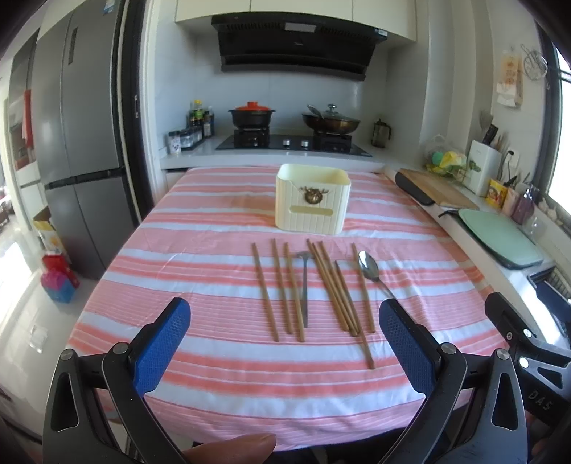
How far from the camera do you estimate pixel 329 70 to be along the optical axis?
42.51 inches

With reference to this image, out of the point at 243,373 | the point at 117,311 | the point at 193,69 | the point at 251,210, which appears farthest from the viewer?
the point at 193,69

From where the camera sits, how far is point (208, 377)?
0.746ft

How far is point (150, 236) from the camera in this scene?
471 mm

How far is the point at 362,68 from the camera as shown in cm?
104.7

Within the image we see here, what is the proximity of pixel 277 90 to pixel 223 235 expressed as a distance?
45.96 inches

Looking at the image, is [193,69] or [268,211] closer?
[268,211]

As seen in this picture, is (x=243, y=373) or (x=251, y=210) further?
(x=251, y=210)

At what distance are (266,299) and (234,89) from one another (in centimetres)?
135.4

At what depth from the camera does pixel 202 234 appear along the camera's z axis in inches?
19.25

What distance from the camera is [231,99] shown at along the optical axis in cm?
122.7

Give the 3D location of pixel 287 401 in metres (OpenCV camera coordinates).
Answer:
(0.003, 0.199, 0.209)

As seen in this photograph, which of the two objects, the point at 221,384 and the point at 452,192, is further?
the point at 452,192

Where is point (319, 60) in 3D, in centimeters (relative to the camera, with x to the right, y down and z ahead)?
(20.3, -100.9, 102.7)

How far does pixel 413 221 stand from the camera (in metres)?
0.60

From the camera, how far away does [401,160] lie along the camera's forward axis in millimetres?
1063

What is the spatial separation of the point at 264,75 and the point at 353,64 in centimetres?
55.6

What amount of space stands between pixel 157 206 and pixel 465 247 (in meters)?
0.89

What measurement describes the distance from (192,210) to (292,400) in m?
0.52

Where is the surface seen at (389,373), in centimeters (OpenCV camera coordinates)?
(14.1, 19.1, 23.6)

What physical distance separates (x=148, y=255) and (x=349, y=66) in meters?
1.41

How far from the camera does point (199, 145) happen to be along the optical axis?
1.05 meters

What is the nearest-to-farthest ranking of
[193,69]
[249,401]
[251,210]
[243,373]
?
[249,401] < [243,373] < [251,210] < [193,69]
